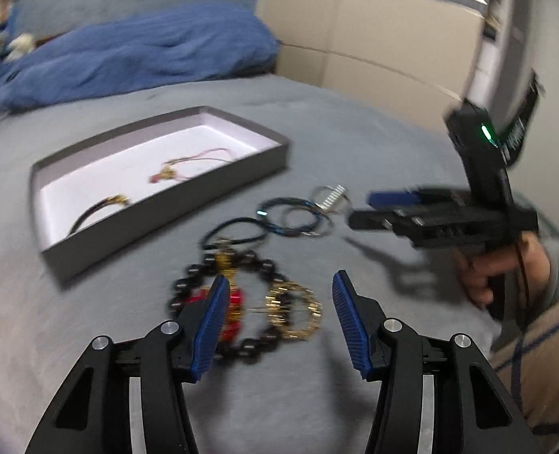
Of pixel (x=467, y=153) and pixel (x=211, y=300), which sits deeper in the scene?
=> pixel (x=467, y=153)
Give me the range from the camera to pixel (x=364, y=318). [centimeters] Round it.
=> ~8 cm
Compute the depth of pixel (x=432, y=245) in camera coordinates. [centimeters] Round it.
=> ~15 cm
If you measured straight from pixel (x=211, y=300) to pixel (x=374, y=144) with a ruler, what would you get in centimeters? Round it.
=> ~47 cm
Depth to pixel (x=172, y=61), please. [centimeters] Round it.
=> ~76 cm
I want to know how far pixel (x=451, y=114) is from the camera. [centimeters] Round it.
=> ~15 cm
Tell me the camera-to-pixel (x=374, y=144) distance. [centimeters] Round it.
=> ~45 cm
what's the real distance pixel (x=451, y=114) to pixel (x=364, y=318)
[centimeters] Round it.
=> ~18 cm
